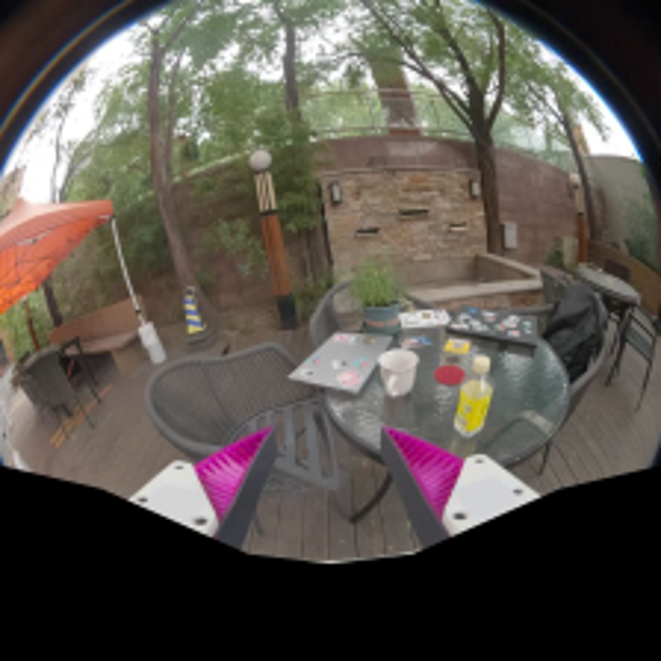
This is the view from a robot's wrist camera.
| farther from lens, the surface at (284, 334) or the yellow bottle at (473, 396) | the surface at (284, 334) |
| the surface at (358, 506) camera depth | 3.5 ft |
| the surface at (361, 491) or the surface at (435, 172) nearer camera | the surface at (361, 491) |
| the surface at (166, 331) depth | 11.1 ft |
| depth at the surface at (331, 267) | 11.7 ft |
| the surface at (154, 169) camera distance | 7.1 ft |
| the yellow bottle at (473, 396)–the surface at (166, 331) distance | 13.4 ft |
